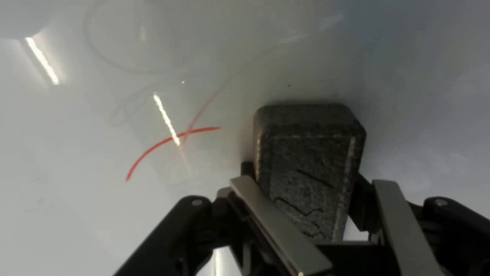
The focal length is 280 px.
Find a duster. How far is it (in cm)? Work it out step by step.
Location: (310, 165)
Edges: (254, 171), (357, 172)
Span in pixels = √((357 - 254)² + (172 - 171)²) = 103 px
Actual span ≈ 4.8 cm
Depth = focal length · actual span / span in pixels = 280 · 4.8 / 103 = 13.0 cm
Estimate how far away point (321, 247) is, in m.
0.086
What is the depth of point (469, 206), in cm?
18.7
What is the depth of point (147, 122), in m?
0.153
